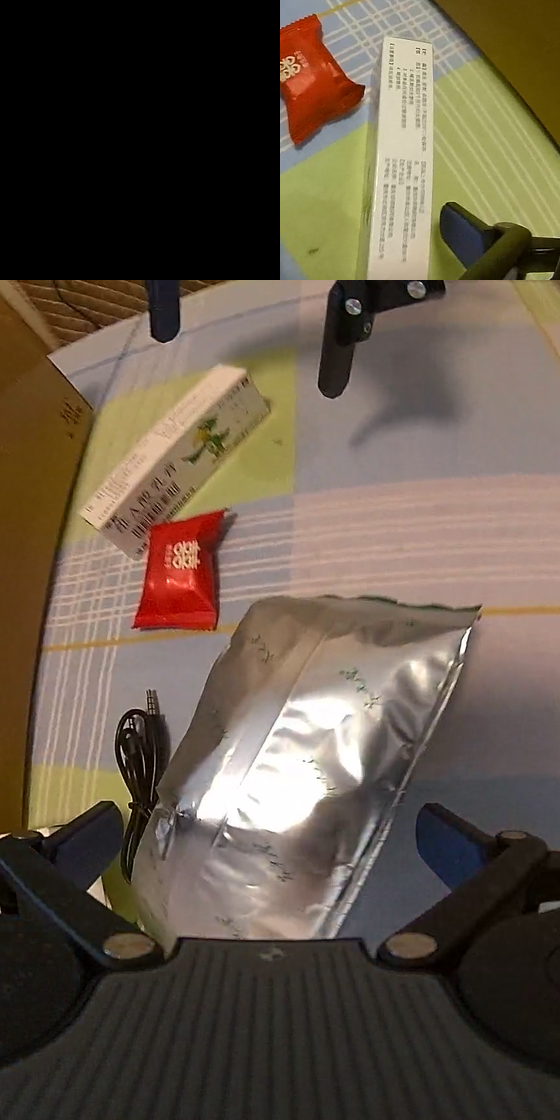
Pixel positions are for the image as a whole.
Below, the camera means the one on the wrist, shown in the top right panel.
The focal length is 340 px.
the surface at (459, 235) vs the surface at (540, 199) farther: surface at (540, 199)
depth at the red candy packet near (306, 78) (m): 0.170
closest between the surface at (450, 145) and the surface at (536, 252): surface at (536, 252)
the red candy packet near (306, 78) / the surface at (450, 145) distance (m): 0.088
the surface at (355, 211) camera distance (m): 0.170
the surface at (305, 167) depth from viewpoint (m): 0.168
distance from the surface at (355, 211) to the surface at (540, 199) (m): 0.113
